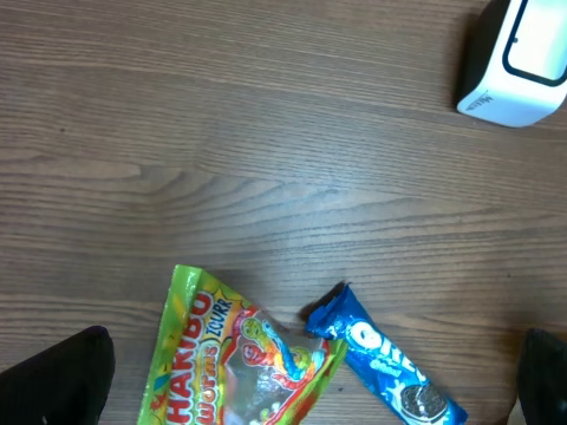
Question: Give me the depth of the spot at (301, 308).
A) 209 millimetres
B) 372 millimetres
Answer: B

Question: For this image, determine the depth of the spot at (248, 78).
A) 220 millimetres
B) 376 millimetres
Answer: B

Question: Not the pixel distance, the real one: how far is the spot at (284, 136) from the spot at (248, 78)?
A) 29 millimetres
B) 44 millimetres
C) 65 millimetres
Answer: C

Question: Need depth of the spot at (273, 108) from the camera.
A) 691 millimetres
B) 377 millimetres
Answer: B

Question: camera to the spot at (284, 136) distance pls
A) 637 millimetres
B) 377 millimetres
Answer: B

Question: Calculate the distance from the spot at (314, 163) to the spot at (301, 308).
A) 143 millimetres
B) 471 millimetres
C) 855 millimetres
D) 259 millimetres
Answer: A

